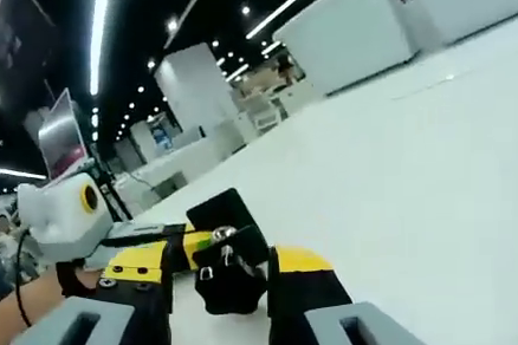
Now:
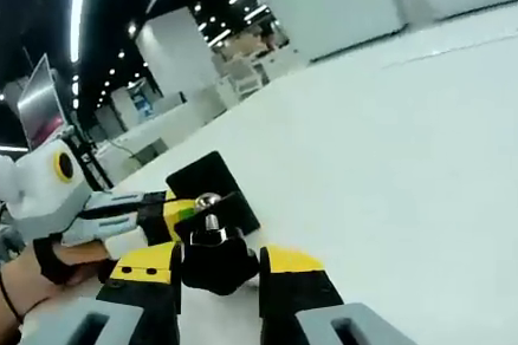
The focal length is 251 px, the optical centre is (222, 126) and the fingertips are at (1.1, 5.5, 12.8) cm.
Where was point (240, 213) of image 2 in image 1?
[254, 245]
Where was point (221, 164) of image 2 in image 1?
[238, 200]
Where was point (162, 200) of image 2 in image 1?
[182, 231]
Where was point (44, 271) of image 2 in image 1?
[65, 292]
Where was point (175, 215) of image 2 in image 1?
[194, 245]
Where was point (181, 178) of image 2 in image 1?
[200, 212]
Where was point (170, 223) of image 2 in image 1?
[189, 253]
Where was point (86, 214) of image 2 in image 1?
[108, 242]
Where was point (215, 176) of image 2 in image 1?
[233, 211]
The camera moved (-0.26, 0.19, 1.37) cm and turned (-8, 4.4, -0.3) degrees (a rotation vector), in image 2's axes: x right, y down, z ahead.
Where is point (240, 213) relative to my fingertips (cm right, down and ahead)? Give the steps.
Match in image 1: (254, 245)
Lens distortion: too large to triangulate
Depth by eye ≈ 16.0 cm
Right of the camera ≈ 1.2 cm
Down from the camera ≈ 5.8 cm
From the fingertips = (right, down, depth) - fingertips = (1.2, 5.8, 16.0) - (1.1, 5.5, 12.8) = (0.1, 0.3, 3.2) cm
Would closing now pinch that exact spot? no
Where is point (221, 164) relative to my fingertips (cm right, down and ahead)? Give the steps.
Match in image 1: (238, 200)
Lens distortion: small
Corrected for the turn = (238, 200) rotated by (8, -4.4, 0.3) degrees = (218, 163)
Parallax in x = 218 - 221 = -3 px, too small to triangulate
Depth by eye ≈ 20.4 cm
Right of the camera = (x - centre x) * depth / focal length = (221 - 222) * 20.4 / 251 = -0.1 cm
Down from the camera = (y - centre y) * depth / focal length = (164 - 126) * 20.4 / 251 = 3.1 cm
From the fingertips = (right, down, depth) - fingertips = (-0.1, 3.1, 20.4) - (1.1, 5.5, 12.8) = (-1.2, -2.4, 7.6) cm
Would closing now pinch that exact spot? no
